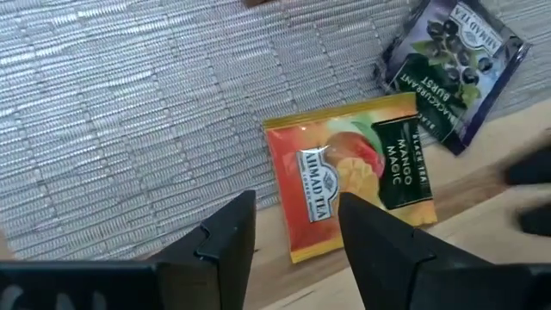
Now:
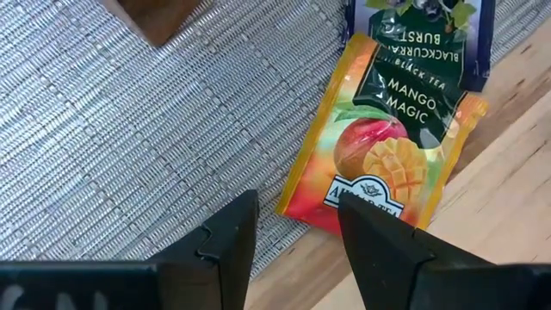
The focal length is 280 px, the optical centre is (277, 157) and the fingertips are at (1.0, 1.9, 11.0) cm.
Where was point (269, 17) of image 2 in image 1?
[337, 18]
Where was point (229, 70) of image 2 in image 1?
[294, 42]
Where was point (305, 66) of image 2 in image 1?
[351, 63]
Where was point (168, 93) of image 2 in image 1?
[242, 40]
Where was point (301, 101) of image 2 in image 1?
[340, 87]
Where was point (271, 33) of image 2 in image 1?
[335, 30]
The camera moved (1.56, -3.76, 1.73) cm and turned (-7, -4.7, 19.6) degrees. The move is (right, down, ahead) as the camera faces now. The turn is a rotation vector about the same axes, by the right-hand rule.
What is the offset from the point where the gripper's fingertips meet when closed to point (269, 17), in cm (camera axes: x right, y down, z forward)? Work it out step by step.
Same point in image 1: (337, 18)
Lens distortion: small
Corrected for the turn = (337, 18) rotated by (7, 4.7, -19.6) degrees = (305, -47)
Shift in y = -47 − 17 = -64 px
Pixels from centre = -47 − 157 = -204 px
Depth = (focal length × move down − pixels from centre × move ahead) ÷ shift = (280 × (-3.76) − (-204) × 1.73) ÷ (-64) = (-1052.8 − (-352.92)) ÷ (-64) = -699.88 ÷ (-64) = 10.9 cm
Right of the camera = (x − centre x) × depth ÷ focal length = (269 − 277) × 10.9 ÷ 280 = -0.3 cm
Down from the camera = (y − centre y) × depth ÷ focal length = (17 − 157) × 10.9 ÷ 280 = -5.5 cm
From the fingertips = (right, down, depth) − fingertips = (-0.3, -5.5, 10.9) − (1.0, 1.9, 11.0) = (-1.3, -7.4, -0.1) cm
Between the fingers? no
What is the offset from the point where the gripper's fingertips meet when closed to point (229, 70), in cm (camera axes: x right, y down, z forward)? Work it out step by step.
Same point in image 1: (294, 42)
Lens distortion: small
Corrected for the turn = (294, 42) rotated by (7, 4.7, -19.6) degrees = (270, -3)
Shift in y = -3 − 70 = -73 px
Pixels from centre = -3 − 157 = -160 px
Depth = (focal length × move down − pixels from centre × move ahead) ÷ shift = (280 × (-3.76) − (-160) × 1.73) ÷ (-73) = (-1052.8 − (-276.8)) ÷ (-73) = -776 ÷ (-73) = 10.6 cm
Right of the camera = (x − centre x) × depth ÷ focal length = (229 − 277) × 10.6 ÷ 280 = -1.8 cm
Down from the camera = (y − centre y) × depth ÷ focal length = (70 − 157) × 10.6 ÷ 280 = -3.3 cm
From the fingertips = (right, down, depth) − fingertips = (-1.8, -3.3, 10.6) − (1.0, 1.9, 11.0) = (-2.8, -5.2, -0.4) cm
Between the fingers? no
